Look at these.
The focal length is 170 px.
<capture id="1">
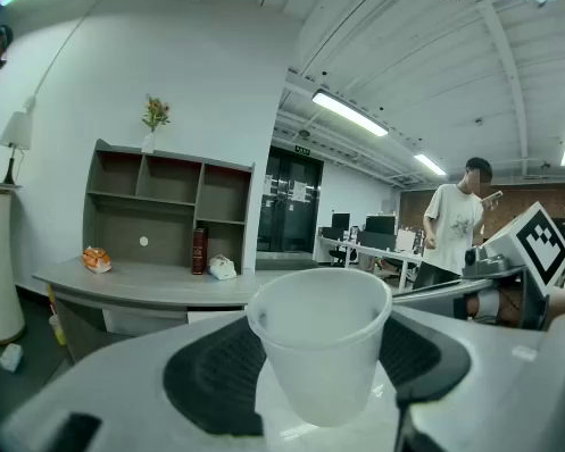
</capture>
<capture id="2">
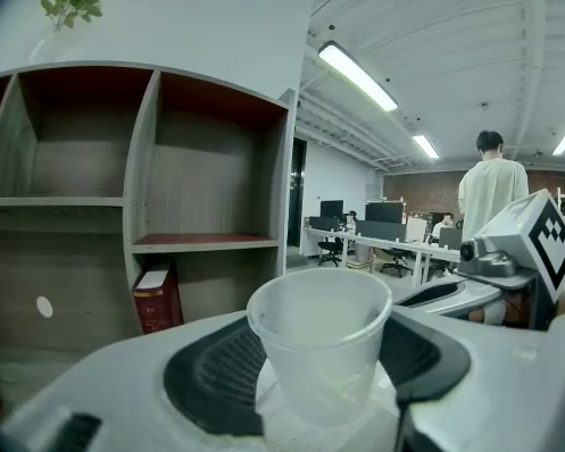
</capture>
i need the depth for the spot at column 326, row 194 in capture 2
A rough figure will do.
~3911mm

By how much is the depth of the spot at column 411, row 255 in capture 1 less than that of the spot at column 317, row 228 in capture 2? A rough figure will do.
1551mm

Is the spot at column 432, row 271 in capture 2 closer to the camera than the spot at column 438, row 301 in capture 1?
no

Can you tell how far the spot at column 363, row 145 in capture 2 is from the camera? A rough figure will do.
~3611mm

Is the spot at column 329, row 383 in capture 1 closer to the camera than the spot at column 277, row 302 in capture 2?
yes

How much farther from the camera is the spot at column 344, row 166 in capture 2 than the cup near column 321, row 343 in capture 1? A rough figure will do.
4033mm

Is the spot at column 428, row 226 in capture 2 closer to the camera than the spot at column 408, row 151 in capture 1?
yes

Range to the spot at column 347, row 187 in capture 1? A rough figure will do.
~4316mm

